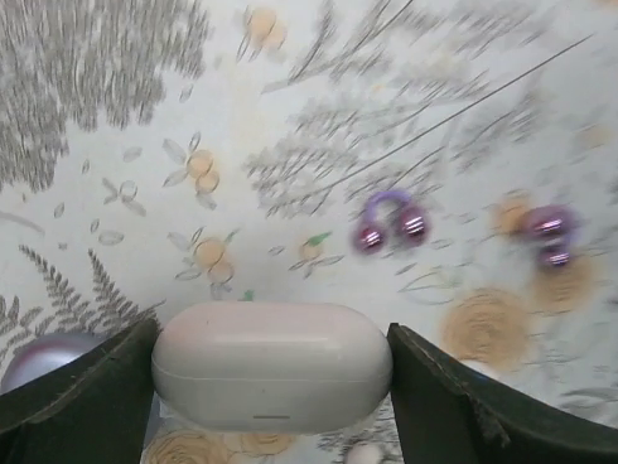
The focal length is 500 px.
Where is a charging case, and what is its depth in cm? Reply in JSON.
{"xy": [239, 366], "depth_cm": 12.6}
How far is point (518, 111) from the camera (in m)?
0.210
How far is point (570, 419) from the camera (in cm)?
8.0
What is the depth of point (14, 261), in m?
0.206
